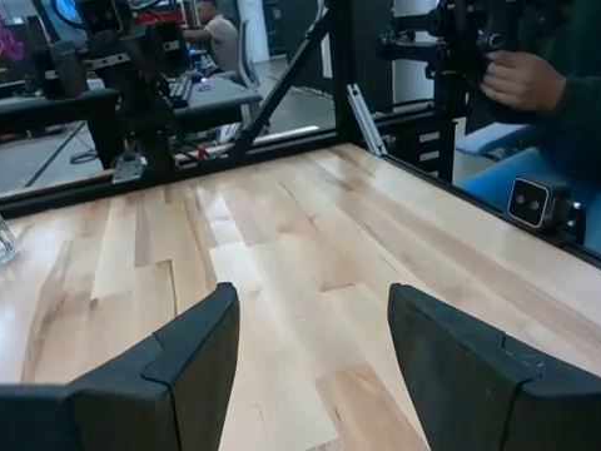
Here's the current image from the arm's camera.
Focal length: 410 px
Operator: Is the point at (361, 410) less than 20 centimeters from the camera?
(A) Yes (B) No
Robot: B
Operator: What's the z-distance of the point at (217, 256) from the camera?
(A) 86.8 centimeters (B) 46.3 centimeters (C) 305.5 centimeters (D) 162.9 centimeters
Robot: B
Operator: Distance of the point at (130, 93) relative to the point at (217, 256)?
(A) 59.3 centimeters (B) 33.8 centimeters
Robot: B
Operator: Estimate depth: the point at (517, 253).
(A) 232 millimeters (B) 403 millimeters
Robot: B
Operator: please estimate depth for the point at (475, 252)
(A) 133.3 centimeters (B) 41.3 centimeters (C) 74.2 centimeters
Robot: B
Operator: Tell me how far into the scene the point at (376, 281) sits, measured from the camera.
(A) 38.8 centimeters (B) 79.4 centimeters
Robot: A
